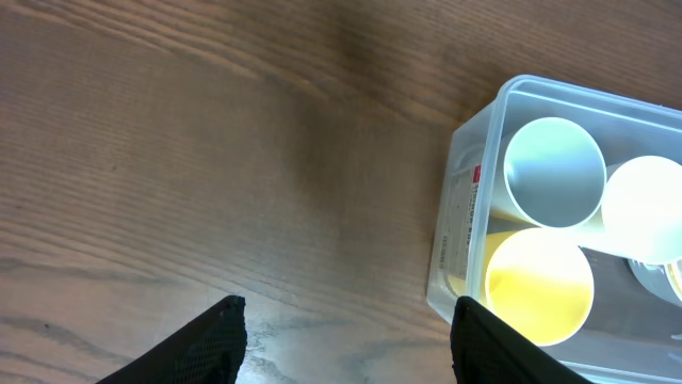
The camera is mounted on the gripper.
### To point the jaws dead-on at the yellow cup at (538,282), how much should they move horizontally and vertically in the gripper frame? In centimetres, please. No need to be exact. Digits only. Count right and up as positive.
[14, -9]

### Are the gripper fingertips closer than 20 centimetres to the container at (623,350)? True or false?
false

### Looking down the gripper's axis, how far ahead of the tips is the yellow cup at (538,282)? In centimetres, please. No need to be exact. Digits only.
12

